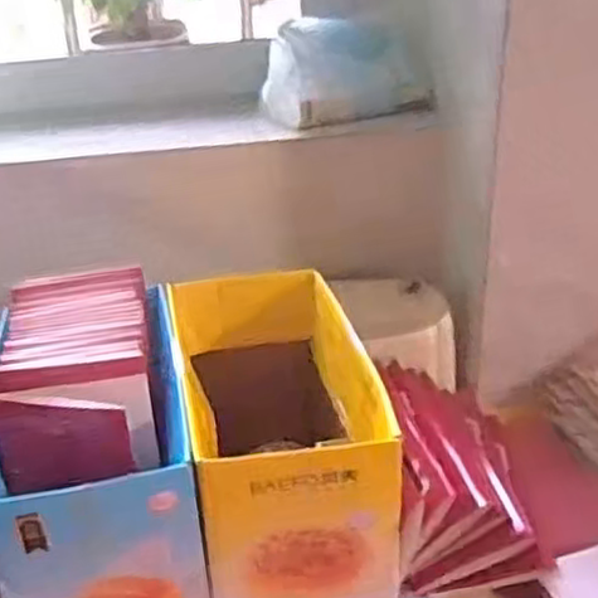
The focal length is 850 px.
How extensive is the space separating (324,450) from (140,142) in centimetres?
50.5

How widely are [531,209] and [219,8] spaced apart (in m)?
0.566

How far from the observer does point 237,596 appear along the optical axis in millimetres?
481

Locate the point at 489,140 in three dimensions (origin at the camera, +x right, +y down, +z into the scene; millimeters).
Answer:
(142, -118, 651)

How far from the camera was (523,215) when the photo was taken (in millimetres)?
673

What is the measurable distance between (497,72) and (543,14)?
47 mm

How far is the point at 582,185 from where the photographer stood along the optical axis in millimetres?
682

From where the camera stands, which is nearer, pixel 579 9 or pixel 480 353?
pixel 579 9

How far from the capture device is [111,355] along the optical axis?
486 mm

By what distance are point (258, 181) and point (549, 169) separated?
0.240 m

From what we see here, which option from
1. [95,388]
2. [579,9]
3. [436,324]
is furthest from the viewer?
[436,324]

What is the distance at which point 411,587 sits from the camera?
1.802 ft

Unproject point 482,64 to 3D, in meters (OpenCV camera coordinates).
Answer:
(0.134, -0.170, 0.640)

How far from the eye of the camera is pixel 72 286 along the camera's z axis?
593 millimetres

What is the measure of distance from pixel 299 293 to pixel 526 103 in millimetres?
215

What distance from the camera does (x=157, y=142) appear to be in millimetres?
861

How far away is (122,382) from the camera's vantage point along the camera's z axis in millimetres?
476

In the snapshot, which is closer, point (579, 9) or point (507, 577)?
point (507, 577)

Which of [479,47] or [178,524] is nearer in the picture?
[178,524]

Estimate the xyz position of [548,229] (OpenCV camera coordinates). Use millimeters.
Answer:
(197, -54, 686)

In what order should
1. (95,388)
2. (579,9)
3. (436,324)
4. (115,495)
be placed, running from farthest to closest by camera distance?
(436,324), (579,9), (95,388), (115,495)

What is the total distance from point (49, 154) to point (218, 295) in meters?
0.315

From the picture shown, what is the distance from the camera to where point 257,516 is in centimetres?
45.7
